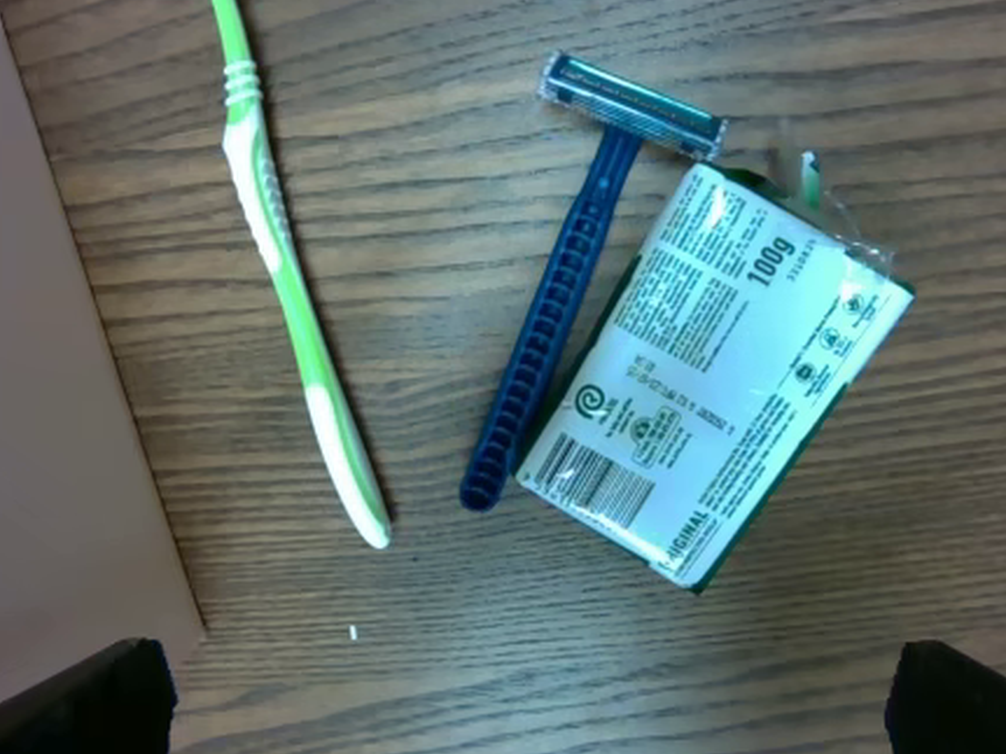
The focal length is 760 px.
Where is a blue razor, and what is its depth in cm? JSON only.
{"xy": [643, 115], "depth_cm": 17.2}
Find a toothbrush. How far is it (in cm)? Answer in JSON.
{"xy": [248, 143], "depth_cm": 18.9}
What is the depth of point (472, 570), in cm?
21.9
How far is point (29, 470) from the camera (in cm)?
17.4
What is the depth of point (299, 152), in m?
0.198
